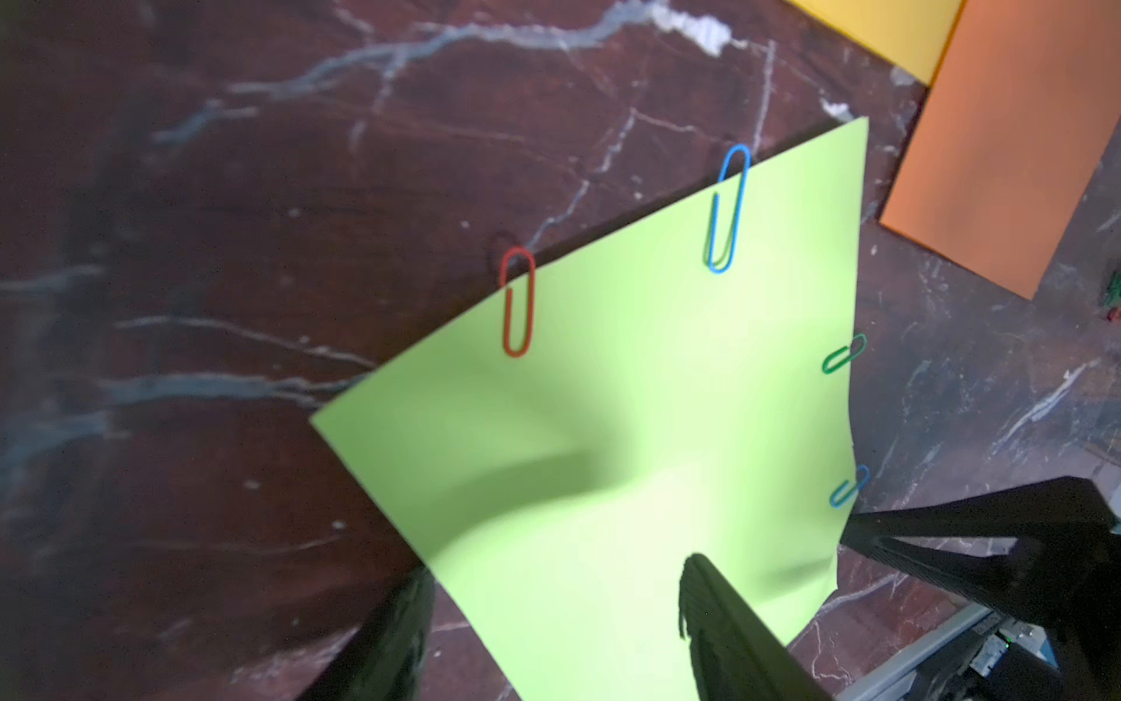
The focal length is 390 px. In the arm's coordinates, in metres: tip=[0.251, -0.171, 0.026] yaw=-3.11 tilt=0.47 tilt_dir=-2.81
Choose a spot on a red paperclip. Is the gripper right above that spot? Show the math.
Red paperclip: at (515, 354)
Where the gripper would land: (539, 534)
Offset right in the picture ≈ -0.004 m
Offset up in the picture ≈ 0.048 m
Picture right, in the arm's axes = (cos(yaw), sin(yaw)) = (cos(-3.11), sin(-3.11)) = (-1.000, -0.032)
Picture up, in the arm's axes = (-sin(yaw), cos(yaw)) = (0.032, -1.000)
Move = offset right × picture right + offset up × picture up = -0.004 × (-1.000, -0.032) + 0.048 × (0.032, -1.000) = (0.006, -0.048) m
Goal = tip + move = (0.251, -0.171) + (0.006, -0.048) = (0.257, -0.219) m
Length of the move = √(0.006² + (-0.048)²) = 0.048 m
Lined up (within 0.02 m)? 0.048 ≥ 0.02, so no
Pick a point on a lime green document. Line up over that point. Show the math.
Lime green document: at (660, 441)
Where the gripper would land: (539, 534)
Offset right in the picture ≈ 0.039 m
Offset up in the picture ≈ 0.017 m
Picture right, in the arm's axes = (cos(yaw), sin(yaw)) = (cos(-3.11), sin(-3.11)) = (-1.000, -0.032)
Picture up, in the arm's axes = (-sin(yaw), cos(yaw)) = (0.032, -1.000)
Move = offset right × picture right + offset up × picture up = 0.039 × (-1.000, -0.032) + 0.017 × (0.032, -1.000) = (-0.038, -0.018) m
Goal = tip + move = (0.251, -0.171) + (-0.038, -0.018) = (0.213, -0.189) m
Length of the move = √((-0.038)² + (-0.018)²) = 0.042 m
Already lined up (within 0.02 m)? 0.042 ≥ 0.02, so no
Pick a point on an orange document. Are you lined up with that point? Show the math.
Orange document: at (1022, 110)
Where the gripper would land: (539, 534)
Offset right in the picture ≈ 0.187 m
Offset up in the picture ≈ 0.106 m
Picture right, in the arm's axes = (cos(yaw), sin(yaw)) = (cos(-3.11), sin(-3.11)) = (-1.000, -0.032)
Picture up, in the arm's axes = (-sin(yaw), cos(yaw)) = (0.032, -1.000)
Move = offset right × picture right + offset up × picture up = 0.187 × (-1.000, -0.032) + 0.106 × (0.032, -1.000) = (-0.184, -0.112) m
Goal = tip + move = (0.251, -0.171) + (-0.184, -0.112) = (0.067, -0.283) m
Length of the move = √((-0.184)² + (-0.112)²) = 0.215 m
Lined up (within 0.02 m)? 0.215 ≥ 0.02, so no
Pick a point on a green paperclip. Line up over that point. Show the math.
Green paperclip: at (827, 368)
Where the gripper would land: (539, 534)
Offset right in the picture ≈ 0.109 m
Offset up in the picture ≈ 0.026 m
Picture right, in the arm's axes = (cos(yaw), sin(yaw)) = (cos(-3.11), sin(-3.11)) = (-1.000, -0.032)
Picture up, in the arm's axes = (-sin(yaw), cos(yaw)) = (0.032, -1.000)
Move = offset right × picture right + offset up × picture up = 0.109 × (-1.000, -0.032) + 0.026 × (0.032, -1.000) = (-0.108, -0.029) m
Goal = tip + move = (0.251, -0.171) + (-0.108, -0.029) = (0.143, -0.200) m
Length of the move = √((-0.108)² + (-0.029)²) = 0.112 m
Already lined up (within 0.02 m)? 0.112 ≥ 0.02, so no
